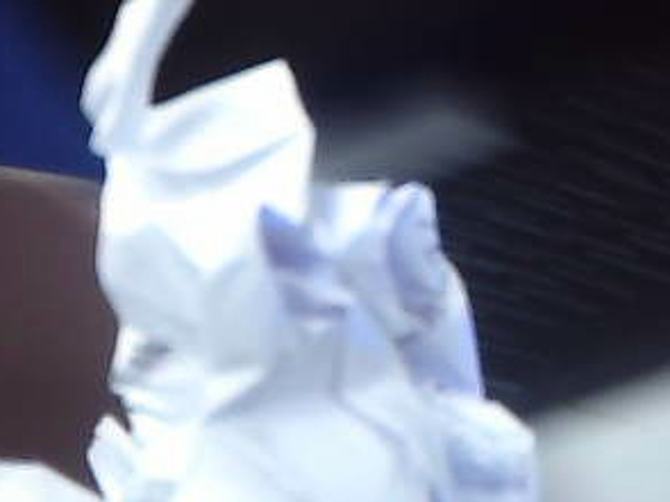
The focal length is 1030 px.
[request] For my depth test, please say which of the spot at pixel <339, 148> and the spot at pixel <14, 64> is the farther object.
[reply] spot at pixel <339, 148>
[request] Okay, how far behind the spot at pixel <310, 67> does the spot at pixel <514, 126> sit? Measure in centimetres. Just the number.
[reply] 11.1
[request] Tell me the distance from the viewpoint to the spot at pixel <23, 132>. Measure in centimetres. Just the number.
[reply] 43.8
[request] What's the depth of the spot at pixel <662, 432> in this frame? Measure in centimetres. Just the number.
[reply] 45.8
[request] What's the depth of the spot at pixel <316, 10> in this frame? Measure in centimetres. Just the number.
[reply] 43.4
[request] Using depth, how far is the spot at pixel <316, 10> from the spot at pixel <23, 132>? Measure in centimetres. Just the number.
[reply] 13.5
[request] Distance of the spot at pixel <14, 64> relative to the spot at pixel <662, 432>? Measure in centimetres. Just the number.
[reply] 31.8
[request] How far is the spot at pixel <514, 126> from the spot at pixel <310, 67>? Measure in centimetres. Just the number.
[reply] 15.6
